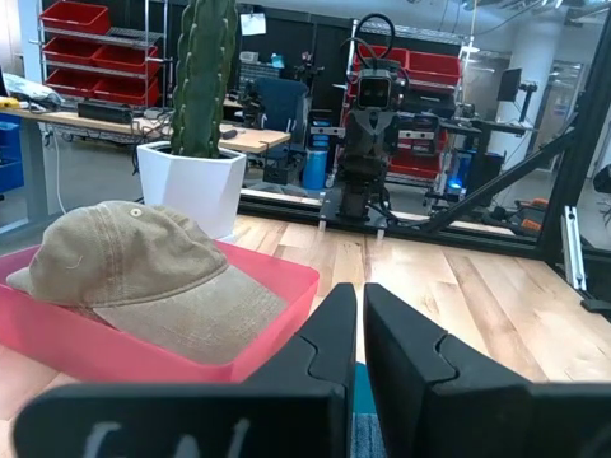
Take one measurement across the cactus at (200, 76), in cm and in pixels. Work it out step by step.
Physical span ~ 6.1 cm
Opposite edges: (177, 74), (227, 80)
Span in the image = sqrt((227 - 177)**2 + (80 - 74)**2) = 50 px
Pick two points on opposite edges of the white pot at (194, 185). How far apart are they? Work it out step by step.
Physical span ~ 13.2 cm
Opposite edges: (141, 178), (238, 197)
Span in the image = sqrt((238 - 141)**2 + (197 - 178)**2) = 99 px
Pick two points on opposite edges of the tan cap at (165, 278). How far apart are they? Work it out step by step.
Physical span ~ 18.5 cm
Opposite edges: (46, 231), (272, 320)
Span in the image = sqrt((272 - 46)**2 + (320 - 231)**2) = 243 px
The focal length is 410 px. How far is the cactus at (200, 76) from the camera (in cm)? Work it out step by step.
Depth = focal length * physical span / span in the image = 410 * 6.1 / 50 = 50.0 cm
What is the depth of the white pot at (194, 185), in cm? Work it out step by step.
Depth = focal length * physical span / span in the image = 410 * 13.2 / 99 = 54.7 cm
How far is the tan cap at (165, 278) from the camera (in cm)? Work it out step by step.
Depth = focal length * physical span / span in the image = 410 * 18.5 / 243 = 31.2 cm
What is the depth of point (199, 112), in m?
0.538
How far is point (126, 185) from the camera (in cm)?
377.0
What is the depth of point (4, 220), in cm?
292.2
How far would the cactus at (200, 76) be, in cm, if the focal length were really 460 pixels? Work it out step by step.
Depth = focal length * physical span / span in the image = 460 * 6.1 / 50 = 56.1 cm
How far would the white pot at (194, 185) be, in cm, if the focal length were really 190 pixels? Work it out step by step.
Depth = focal length * physical span / span in the image = 190 * 13.2 / 99 = 25.3 cm
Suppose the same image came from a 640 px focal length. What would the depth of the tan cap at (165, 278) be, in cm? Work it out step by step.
Depth = focal length * physical span / span in the image = 640 * 18.5 / 243 = 48.7 cm
